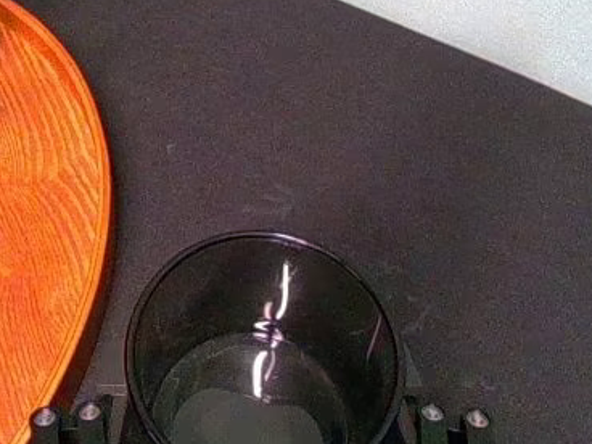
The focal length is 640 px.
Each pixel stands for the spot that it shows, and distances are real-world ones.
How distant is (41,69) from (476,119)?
20.0 cm

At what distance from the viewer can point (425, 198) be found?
262 mm

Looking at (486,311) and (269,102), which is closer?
(486,311)

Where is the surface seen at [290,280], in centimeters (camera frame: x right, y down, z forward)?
(-0.2, 1.7, 18.8)

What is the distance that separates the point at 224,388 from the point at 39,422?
5.9 cm

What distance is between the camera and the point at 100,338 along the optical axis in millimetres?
211

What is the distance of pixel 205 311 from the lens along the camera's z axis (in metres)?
0.189

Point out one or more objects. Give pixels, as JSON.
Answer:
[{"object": "glass", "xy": [261, 365]}]

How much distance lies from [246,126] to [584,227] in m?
0.143

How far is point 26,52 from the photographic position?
0.923 feet

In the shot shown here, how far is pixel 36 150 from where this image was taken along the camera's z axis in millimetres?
250

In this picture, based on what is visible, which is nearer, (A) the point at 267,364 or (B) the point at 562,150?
(A) the point at 267,364

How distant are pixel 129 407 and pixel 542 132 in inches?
8.71

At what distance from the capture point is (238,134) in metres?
0.272

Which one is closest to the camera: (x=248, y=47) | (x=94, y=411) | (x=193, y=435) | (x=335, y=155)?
(x=94, y=411)

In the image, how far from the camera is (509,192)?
0.270m

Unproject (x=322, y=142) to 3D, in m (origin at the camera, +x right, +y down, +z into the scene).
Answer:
(0.011, -0.035, 0.274)

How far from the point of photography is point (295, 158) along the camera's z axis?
0.267 metres
